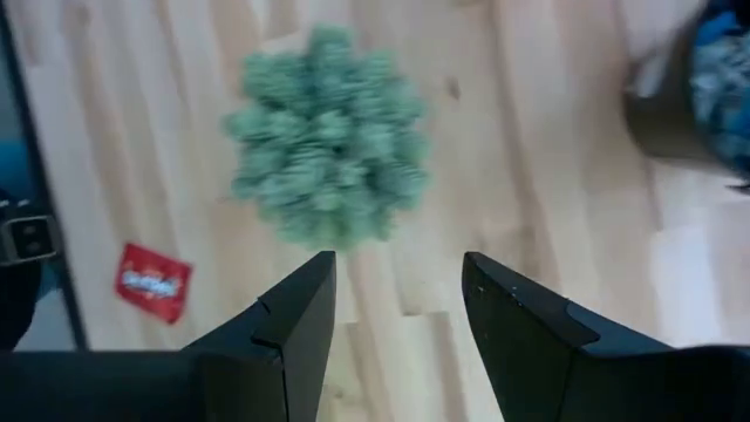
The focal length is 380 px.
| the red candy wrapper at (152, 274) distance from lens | 40.5 centimeters. |
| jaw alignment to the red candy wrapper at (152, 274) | 24.6 centimeters left / 15.2 centimeters down. |
